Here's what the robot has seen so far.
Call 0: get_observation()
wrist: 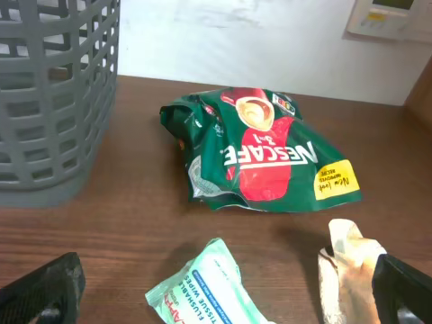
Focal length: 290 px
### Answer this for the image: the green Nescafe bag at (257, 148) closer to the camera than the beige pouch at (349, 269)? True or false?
false

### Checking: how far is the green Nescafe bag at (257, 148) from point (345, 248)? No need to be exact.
5 inches

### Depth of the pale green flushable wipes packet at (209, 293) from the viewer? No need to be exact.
8 inches

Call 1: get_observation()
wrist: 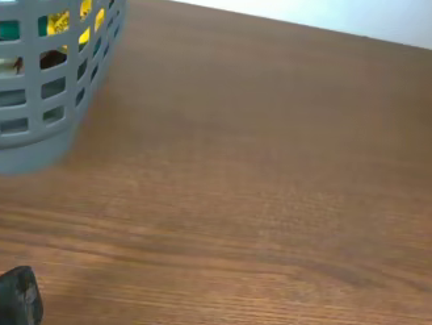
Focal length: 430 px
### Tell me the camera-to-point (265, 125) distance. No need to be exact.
16 inches

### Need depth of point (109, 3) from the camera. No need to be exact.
14 inches

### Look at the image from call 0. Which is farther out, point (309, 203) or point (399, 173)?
point (399, 173)

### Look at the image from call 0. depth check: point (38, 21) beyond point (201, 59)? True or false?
false

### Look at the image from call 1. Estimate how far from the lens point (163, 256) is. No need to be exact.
11 inches

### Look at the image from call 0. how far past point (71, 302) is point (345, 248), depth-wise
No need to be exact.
6 inches

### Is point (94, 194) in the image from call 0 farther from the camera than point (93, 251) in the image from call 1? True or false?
true

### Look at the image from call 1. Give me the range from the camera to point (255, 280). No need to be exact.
11 inches

